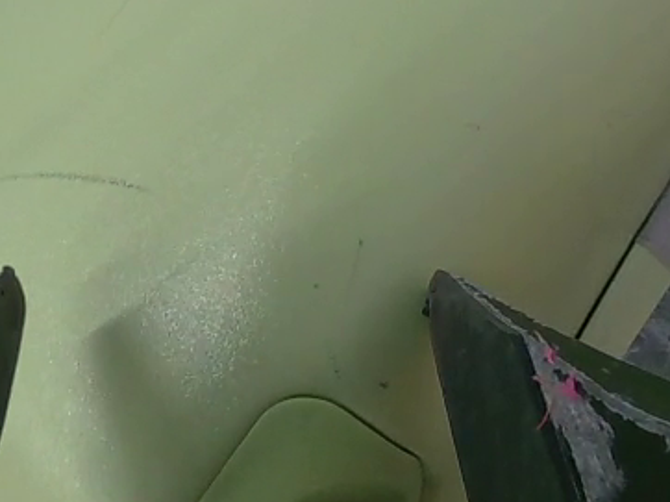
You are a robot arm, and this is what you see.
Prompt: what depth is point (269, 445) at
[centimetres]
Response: About 14.8 centimetres

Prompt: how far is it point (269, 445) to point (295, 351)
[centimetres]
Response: About 2.0 centimetres

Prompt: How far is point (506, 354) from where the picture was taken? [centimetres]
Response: About 11.3 centimetres

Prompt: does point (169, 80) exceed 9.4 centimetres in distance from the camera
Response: Yes

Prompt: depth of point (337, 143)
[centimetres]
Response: About 16.5 centimetres

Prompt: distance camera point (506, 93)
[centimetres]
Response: About 16.4 centimetres

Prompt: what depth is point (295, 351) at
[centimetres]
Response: About 15.6 centimetres

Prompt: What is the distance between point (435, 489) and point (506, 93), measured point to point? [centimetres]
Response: About 8.6 centimetres

